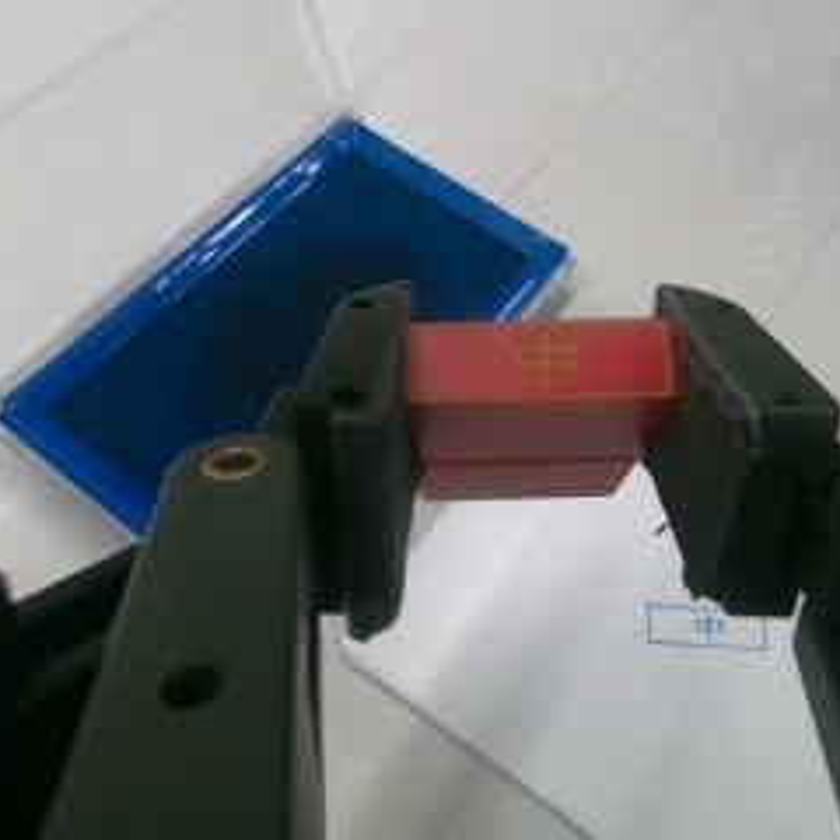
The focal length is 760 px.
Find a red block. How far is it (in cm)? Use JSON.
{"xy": [537, 393], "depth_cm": 7.9}
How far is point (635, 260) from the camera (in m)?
0.24
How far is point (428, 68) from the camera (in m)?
0.27
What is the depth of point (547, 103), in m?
0.27
